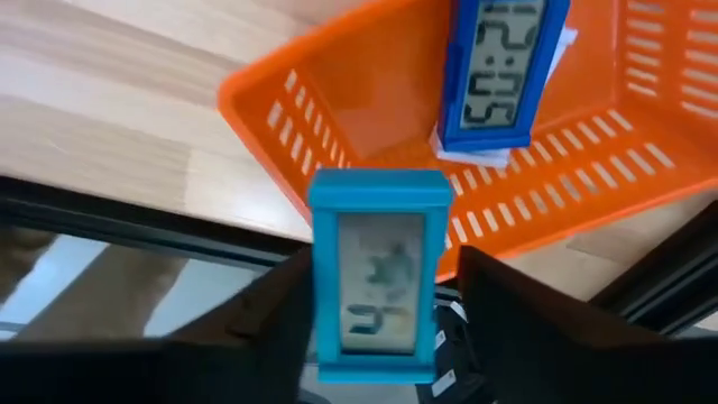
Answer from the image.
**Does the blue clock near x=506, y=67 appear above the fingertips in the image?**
yes

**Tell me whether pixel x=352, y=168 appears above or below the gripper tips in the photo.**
above

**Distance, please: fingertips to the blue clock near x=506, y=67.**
roughly 8.6 centimeters

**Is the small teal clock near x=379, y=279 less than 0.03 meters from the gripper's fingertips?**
yes

